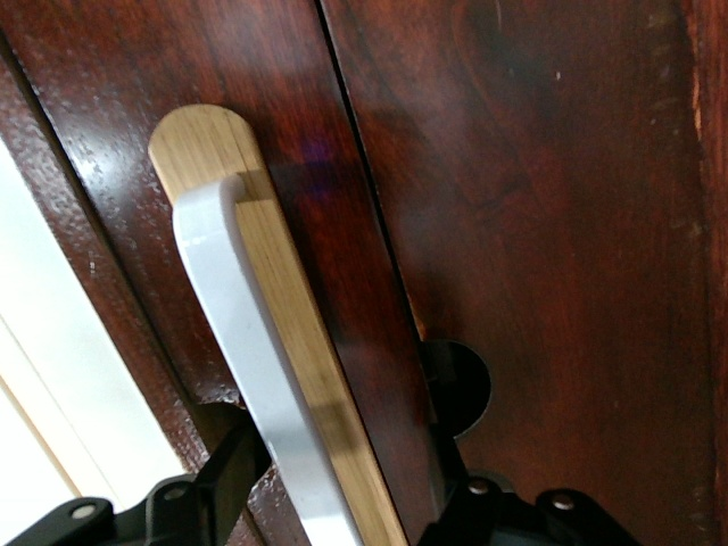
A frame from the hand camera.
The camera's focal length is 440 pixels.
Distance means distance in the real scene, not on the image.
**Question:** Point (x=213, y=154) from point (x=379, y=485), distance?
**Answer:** around 0.13m

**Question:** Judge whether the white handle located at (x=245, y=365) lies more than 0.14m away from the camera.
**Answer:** no

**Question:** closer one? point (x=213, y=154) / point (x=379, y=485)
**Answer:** point (x=213, y=154)

